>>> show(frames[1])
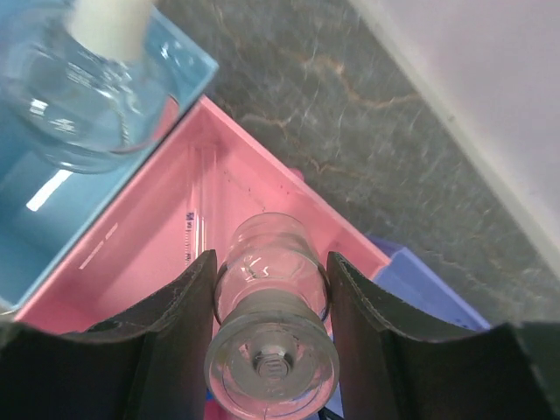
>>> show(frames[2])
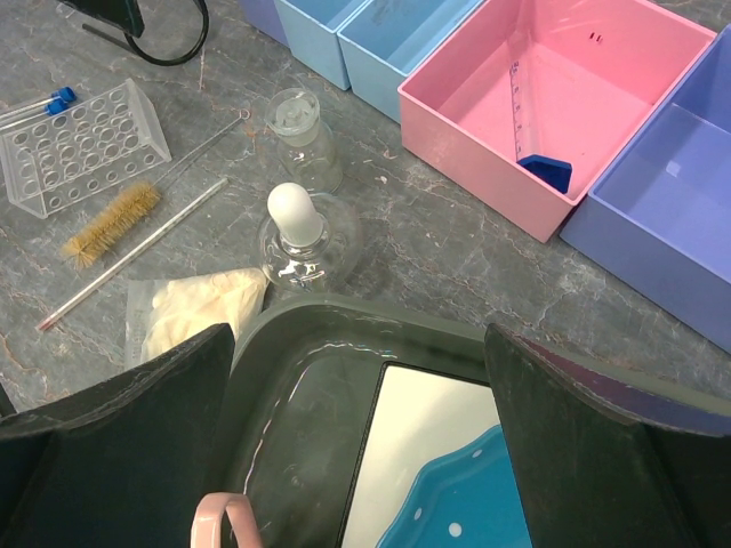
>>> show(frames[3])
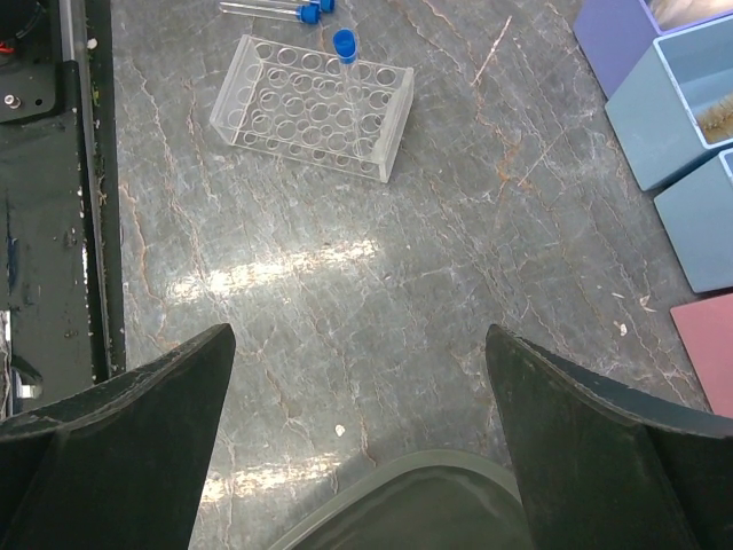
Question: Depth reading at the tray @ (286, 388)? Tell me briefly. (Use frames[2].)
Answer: I'd estimate 332 mm.

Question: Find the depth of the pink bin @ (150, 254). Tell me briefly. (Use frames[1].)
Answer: About 251 mm.

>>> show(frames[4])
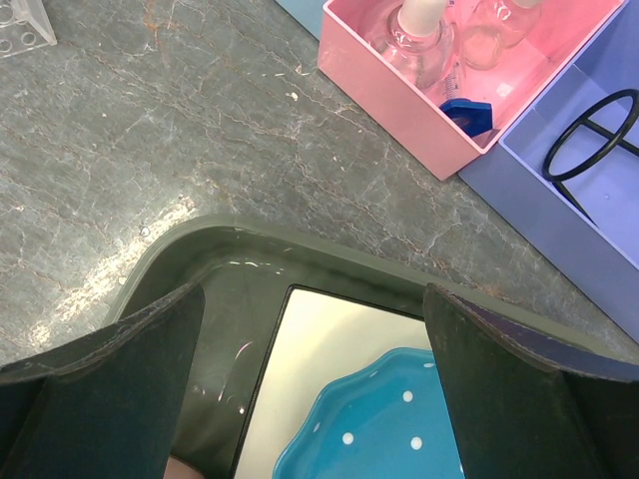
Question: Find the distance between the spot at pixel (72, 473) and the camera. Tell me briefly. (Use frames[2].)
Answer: 68 mm.

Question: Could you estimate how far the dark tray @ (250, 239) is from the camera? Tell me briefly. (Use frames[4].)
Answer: 266 mm from the camera.

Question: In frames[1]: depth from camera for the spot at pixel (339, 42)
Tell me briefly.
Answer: About 273 mm from the camera.

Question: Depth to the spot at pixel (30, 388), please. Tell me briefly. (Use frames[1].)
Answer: 38 mm, roughly.

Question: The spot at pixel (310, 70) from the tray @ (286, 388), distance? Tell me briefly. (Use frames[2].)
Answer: They're about 299 mm apart.

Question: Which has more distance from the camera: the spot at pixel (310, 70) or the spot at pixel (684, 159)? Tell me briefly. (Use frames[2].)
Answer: My answer is the spot at pixel (310, 70).

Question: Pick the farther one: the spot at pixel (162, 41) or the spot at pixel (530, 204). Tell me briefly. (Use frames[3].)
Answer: That would be the spot at pixel (162, 41).

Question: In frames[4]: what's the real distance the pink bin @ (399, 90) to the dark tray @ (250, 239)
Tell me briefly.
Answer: I get 148 mm.

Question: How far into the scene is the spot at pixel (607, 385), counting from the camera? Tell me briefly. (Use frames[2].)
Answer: I'd say 93 mm.

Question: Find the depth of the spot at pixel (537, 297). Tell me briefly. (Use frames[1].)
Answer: I'd say 341 mm.

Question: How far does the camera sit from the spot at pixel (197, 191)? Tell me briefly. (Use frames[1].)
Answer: Approximately 254 mm.

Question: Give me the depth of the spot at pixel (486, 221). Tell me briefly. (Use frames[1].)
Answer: It's roughly 320 mm from the lens.

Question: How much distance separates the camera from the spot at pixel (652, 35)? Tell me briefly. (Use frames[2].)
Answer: That's 330 mm.

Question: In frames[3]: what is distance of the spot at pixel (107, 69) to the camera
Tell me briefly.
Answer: It's roughly 382 mm from the lens.

